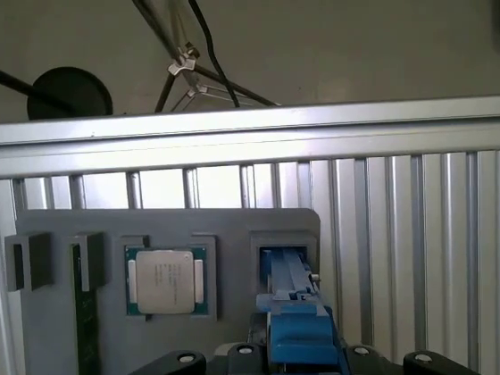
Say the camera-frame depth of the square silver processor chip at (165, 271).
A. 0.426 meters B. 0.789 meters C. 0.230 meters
C.
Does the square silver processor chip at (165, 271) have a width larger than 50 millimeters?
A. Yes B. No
B.
